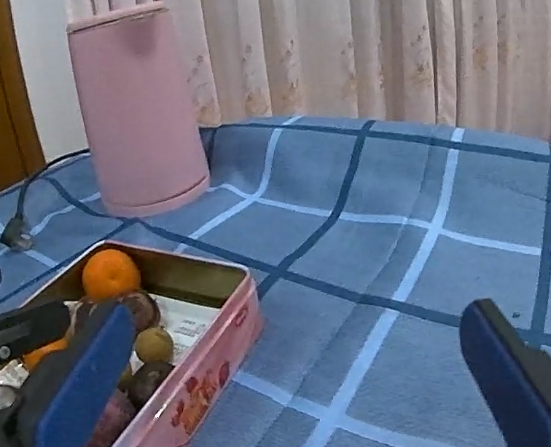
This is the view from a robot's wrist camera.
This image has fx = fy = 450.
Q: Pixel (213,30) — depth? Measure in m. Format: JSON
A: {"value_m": 1.102}
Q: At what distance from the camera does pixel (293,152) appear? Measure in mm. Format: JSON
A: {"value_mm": 502}
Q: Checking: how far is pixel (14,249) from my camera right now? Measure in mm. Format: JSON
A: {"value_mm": 448}
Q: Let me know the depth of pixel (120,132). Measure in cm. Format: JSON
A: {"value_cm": 45.2}
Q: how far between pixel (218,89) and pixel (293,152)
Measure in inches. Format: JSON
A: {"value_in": 29.5}
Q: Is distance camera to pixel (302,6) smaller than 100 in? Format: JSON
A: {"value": true}
